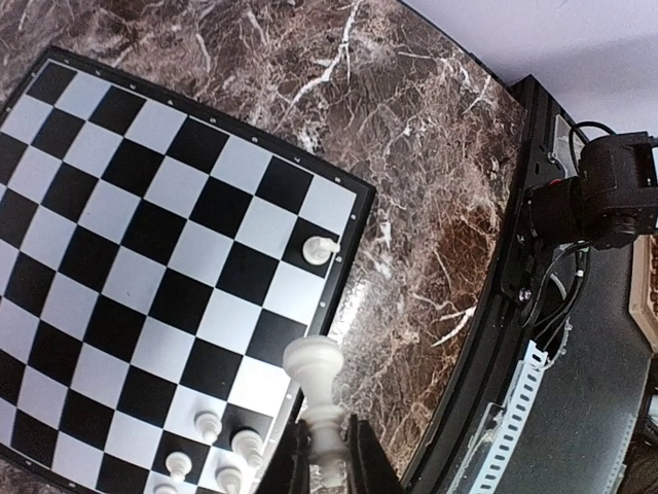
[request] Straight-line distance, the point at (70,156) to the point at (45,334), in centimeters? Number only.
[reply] 11.2
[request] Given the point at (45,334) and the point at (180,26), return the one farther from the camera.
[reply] point at (180,26)
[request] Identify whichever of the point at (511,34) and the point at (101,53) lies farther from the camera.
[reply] point at (511,34)
